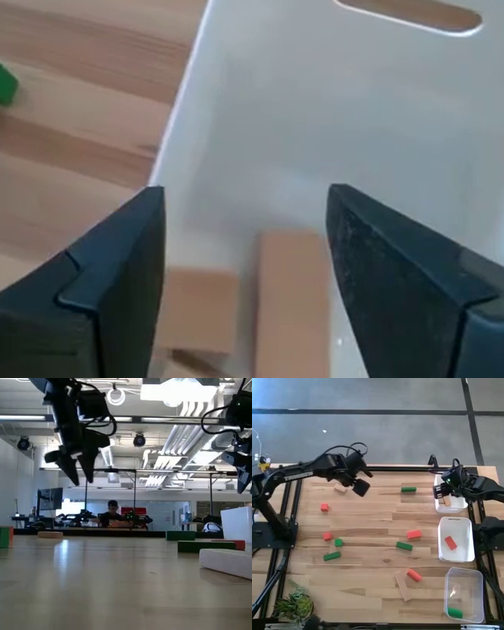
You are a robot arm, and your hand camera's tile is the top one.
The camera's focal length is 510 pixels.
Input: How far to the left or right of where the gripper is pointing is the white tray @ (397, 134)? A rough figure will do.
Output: right 3 in
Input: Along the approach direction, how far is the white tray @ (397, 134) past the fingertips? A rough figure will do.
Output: about 5 in
